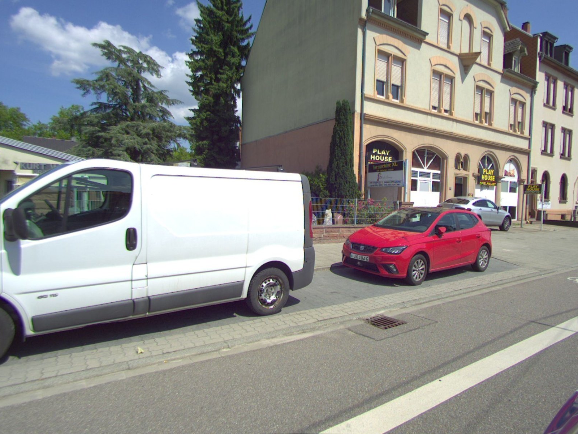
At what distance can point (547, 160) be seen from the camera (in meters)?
25.3

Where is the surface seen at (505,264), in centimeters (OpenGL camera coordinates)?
(568, -118, -921)

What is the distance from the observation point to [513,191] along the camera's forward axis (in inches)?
918

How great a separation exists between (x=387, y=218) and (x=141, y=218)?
599cm

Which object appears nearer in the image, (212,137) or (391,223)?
(391,223)

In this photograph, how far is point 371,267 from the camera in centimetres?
708

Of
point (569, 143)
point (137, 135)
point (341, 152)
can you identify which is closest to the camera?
point (341, 152)

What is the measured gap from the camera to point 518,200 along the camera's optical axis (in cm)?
2368

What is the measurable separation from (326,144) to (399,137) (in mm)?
3561

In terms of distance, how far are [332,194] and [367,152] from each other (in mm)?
2974

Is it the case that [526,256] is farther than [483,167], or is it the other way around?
[483,167]

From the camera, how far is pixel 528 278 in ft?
25.6

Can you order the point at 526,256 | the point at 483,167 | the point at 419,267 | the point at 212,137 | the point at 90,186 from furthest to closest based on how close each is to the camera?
the point at 212,137 → the point at 483,167 → the point at 526,256 → the point at 419,267 → the point at 90,186

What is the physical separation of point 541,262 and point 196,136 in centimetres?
2168

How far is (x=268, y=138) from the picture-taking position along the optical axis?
2249 cm

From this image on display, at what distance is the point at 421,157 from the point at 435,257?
41.1 ft

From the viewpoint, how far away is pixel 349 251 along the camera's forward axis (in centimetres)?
749

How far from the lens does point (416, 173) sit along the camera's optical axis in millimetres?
18402

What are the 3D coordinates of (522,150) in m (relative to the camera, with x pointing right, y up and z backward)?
(15.52, 4.26, -23.33)

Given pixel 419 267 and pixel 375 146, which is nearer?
pixel 419 267

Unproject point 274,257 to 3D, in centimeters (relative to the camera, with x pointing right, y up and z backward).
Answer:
(-19, -53, -495)

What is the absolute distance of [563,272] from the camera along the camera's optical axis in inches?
331

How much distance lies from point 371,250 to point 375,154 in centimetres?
1062
